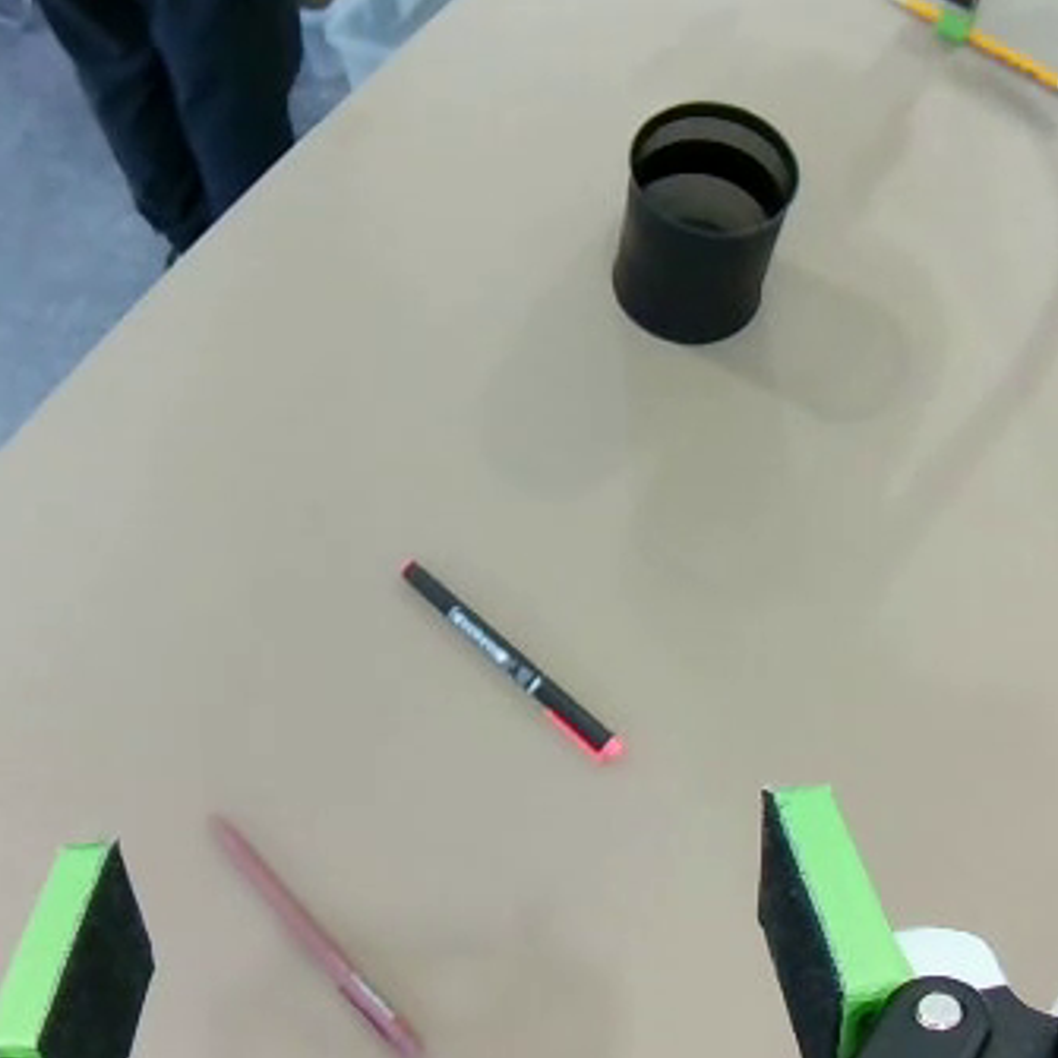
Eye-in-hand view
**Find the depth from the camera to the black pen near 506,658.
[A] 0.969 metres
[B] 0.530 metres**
[B] 0.530 metres

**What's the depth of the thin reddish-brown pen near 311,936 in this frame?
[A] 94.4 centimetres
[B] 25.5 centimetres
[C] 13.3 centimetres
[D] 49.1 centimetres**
[D] 49.1 centimetres

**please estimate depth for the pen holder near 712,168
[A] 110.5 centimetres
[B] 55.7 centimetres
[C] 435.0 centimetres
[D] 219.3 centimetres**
[B] 55.7 centimetres

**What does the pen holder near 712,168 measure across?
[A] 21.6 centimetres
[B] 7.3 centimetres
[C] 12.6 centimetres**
[B] 7.3 centimetres

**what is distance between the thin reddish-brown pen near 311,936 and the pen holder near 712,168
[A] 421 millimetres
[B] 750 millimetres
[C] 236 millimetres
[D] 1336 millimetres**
[A] 421 millimetres

